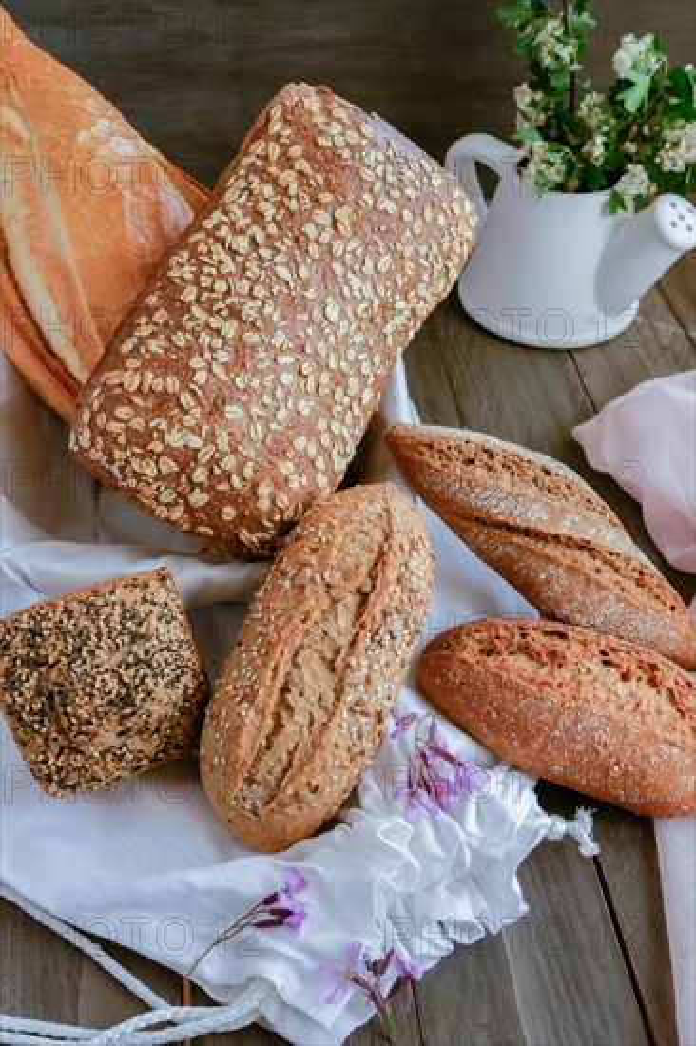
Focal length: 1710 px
the round seeded loaf at pixel x=316, y=668 tip-to-tip length (inches): 6.1
the dark seeded bread at pixel x=272, y=324 width (inches): 4.3
the round seeded loaf at pixel x=316, y=668 measured width (inches): 2.6
3D dist the watering can handle at pixel x=485, y=156 to the round seeded loaf at pixel x=316, y=668 (inches): 13.9
the dark seeded bread at pixel x=272, y=324 span (inches): 7.7
the watering can handle width (real) (inches): 1.4
